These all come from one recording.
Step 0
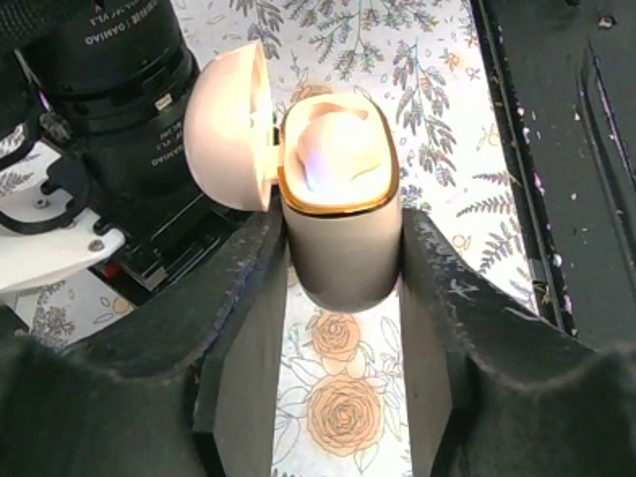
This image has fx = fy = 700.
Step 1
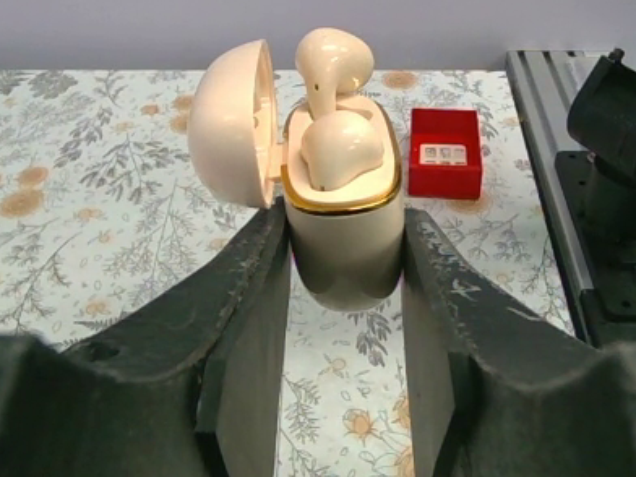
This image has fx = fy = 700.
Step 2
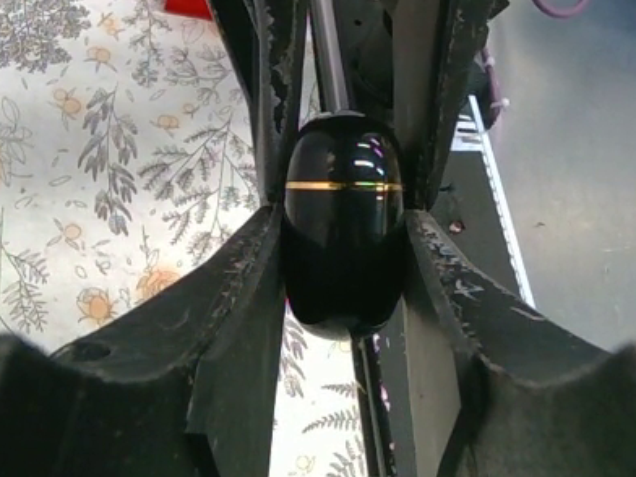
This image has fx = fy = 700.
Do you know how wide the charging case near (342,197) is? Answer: 22 mm
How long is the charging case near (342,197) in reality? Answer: 41 mm
